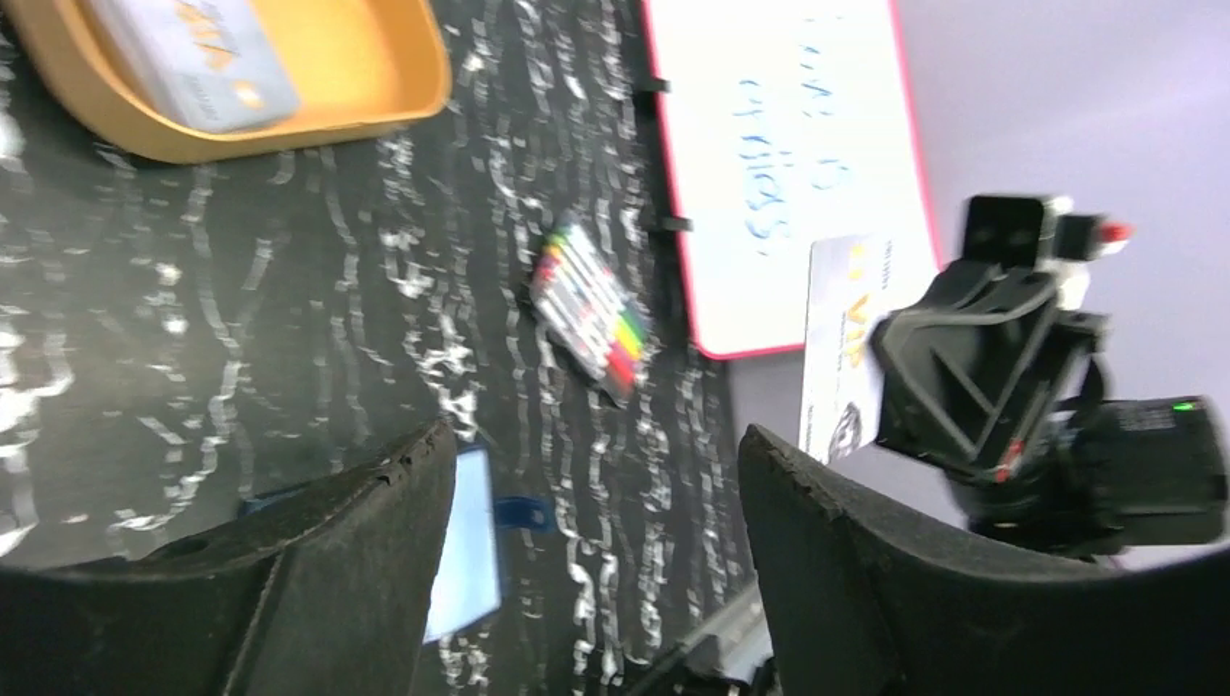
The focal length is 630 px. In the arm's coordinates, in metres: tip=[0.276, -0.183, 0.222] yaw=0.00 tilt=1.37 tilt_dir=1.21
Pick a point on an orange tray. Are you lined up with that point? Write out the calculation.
Orange tray: at (360, 47)
Spot straight below the gripper: (156, 470)
Error right in the image: about 0.055 m
Error up in the image: about 0.245 m
Image right, in the arm's axes = (cos(yaw), sin(yaw)) = (cos(0.00), sin(0.00)) = (1.000, 0.000)
Image up, in the arm's axes = (-sin(yaw), cos(yaw)) = (0.000, 1.000)
Move = error right * image right + error up * image up = 0.055 * (1.000, 0.000) + 0.245 * (0.000, 1.000) = (0.055, 0.245) m
Target = tip + move = (0.276, -0.183) + (0.055, 0.245) = (0.331, 0.062) m
Distance to move = sqrt(0.055^2 + 0.245^2) = 0.251 m
Lined up (within 0.02 m)? 0.251 >= 0.02, so no
